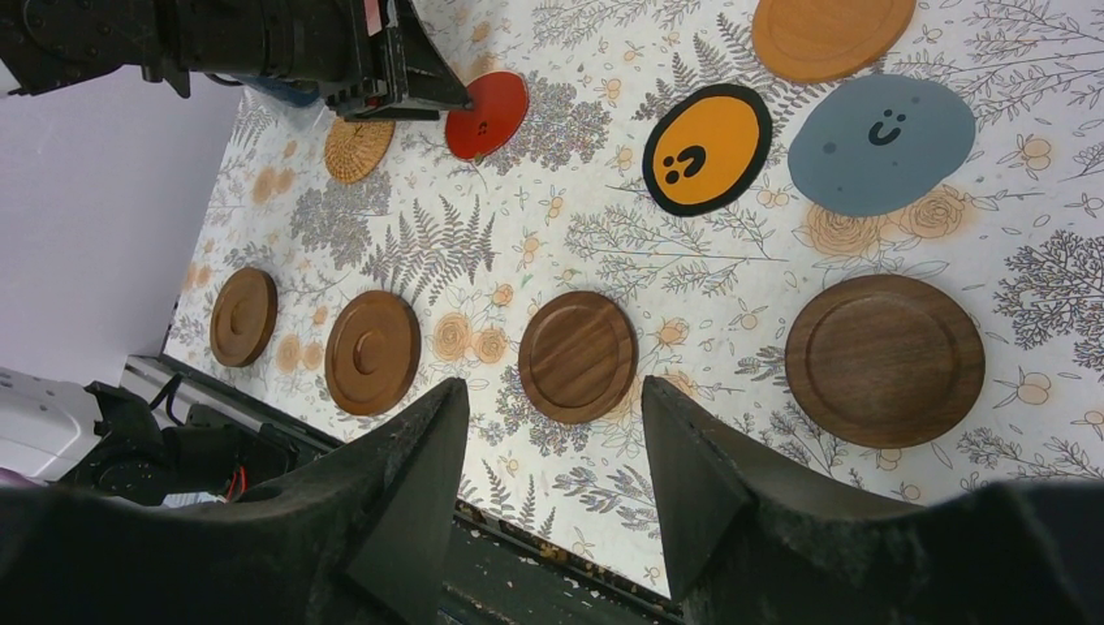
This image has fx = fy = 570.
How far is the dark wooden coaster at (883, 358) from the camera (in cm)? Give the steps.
True span ≈ 9.0 cm
Edge pixels: (884, 275), (884, 449)
Span in the image = 449 − 275 = 174 px
Depth = focal length × true span / span in the image = 570 × 9.0 / 174 = 29.5 cm
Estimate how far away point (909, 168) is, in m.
0.301
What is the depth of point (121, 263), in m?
0.719
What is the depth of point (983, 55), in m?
0.294
